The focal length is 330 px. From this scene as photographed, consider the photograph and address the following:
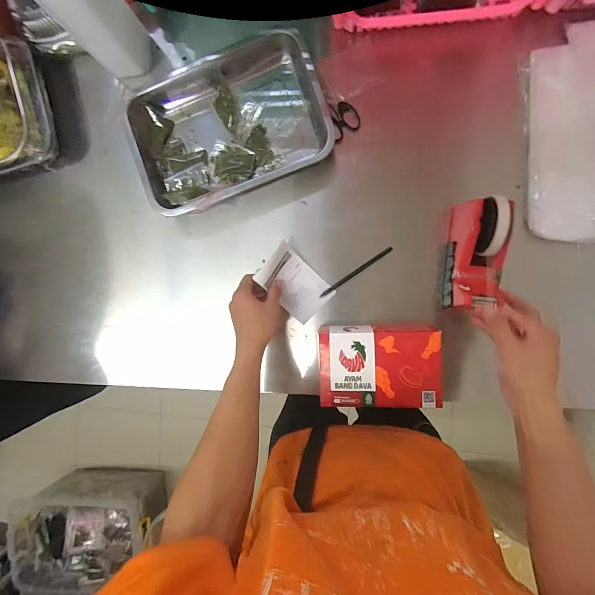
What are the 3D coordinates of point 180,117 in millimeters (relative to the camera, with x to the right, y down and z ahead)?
(-203, -311, 562)

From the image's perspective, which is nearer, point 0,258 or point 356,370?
point 356,370

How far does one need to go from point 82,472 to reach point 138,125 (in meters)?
1.387

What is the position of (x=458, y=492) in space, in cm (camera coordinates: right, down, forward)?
(19.7, 23.9, 39.9)

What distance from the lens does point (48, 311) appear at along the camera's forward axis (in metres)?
0.994

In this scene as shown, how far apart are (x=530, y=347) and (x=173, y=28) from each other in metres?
0.759

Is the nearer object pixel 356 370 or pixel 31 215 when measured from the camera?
pixel 356 370

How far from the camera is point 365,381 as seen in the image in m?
0.479

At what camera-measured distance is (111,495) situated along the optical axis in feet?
4.210

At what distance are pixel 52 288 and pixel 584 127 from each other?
50.11 inches

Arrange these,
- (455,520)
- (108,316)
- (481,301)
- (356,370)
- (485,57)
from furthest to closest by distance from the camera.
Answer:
(108,316) → (485,57) → (356,370) → (481,301) → (455,520)

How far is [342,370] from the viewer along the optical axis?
484 mm

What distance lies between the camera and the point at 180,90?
543mm

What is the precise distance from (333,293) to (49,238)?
0.862 m

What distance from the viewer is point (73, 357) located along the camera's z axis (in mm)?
1105

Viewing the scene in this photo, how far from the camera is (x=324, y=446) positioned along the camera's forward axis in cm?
47.0

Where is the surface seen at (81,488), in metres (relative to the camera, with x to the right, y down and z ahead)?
(-0.844, 0.746, 1.273)

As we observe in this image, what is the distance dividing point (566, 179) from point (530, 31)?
24.1 centimetres

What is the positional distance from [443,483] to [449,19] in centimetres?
66.6

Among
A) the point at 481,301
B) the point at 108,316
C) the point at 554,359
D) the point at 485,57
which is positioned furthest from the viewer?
the point at 108,316

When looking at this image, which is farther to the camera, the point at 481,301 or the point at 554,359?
the point at 481,301

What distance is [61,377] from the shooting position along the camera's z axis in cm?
106.6

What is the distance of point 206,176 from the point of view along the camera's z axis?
553mm
